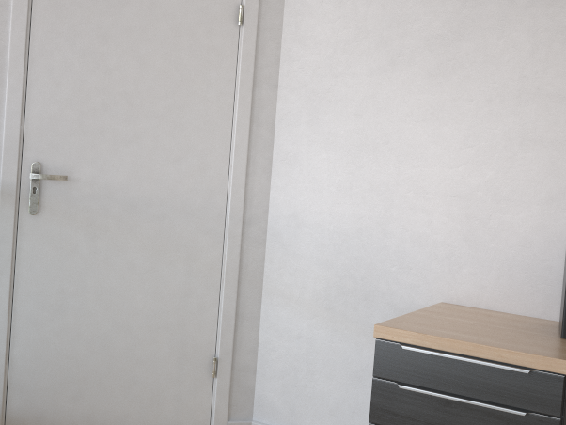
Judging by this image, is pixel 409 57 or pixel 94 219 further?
pixel 94 219

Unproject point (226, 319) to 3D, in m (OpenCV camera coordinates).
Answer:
(-0.24, 0.46, 3.63)

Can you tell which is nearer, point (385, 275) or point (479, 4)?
point (479, 4)

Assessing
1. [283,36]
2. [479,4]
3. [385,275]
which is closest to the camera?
[479,4]

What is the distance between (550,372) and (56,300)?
79.0 inches

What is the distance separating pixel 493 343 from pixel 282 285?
1.25m

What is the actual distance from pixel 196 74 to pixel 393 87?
0.84 m

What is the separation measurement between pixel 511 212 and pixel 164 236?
4.72ft

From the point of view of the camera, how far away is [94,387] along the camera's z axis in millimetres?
3548

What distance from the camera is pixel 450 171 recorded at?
318 cm

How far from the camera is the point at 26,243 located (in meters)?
3.43

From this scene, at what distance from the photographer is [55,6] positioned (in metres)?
3.37

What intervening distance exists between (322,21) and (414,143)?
26.3 inches

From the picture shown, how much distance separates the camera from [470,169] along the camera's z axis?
314 centimetres

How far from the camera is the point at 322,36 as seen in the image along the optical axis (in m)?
3.47

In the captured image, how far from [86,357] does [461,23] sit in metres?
2.03

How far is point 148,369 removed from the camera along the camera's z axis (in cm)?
359

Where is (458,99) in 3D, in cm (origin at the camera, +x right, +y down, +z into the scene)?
(67, -44, 316)

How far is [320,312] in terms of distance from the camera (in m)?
3.51

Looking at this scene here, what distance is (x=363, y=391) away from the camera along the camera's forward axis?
3.42m

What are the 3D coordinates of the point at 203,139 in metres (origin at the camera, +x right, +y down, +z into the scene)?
(-0.33, -0.31, 3.55)

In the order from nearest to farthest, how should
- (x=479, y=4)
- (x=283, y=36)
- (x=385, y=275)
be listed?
(x=479, y=4) → (x=385, y=275) → (x=283, y=36)

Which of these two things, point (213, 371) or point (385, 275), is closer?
point (385, 275)
